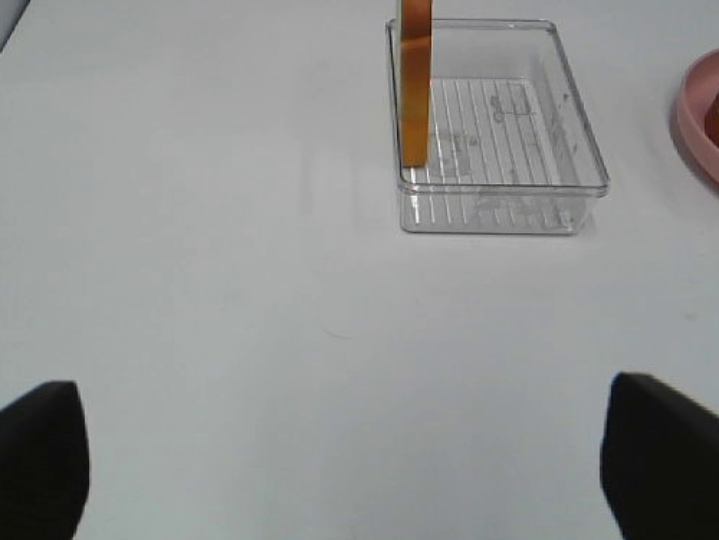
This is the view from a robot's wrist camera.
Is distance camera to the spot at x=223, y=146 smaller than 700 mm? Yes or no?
Yes
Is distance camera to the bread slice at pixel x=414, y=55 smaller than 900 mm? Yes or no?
Yes
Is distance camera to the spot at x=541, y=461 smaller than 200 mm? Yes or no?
No
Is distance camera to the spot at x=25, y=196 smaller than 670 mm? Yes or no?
Yes
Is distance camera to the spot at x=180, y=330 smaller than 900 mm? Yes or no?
Yes
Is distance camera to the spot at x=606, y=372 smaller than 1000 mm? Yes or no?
Yes
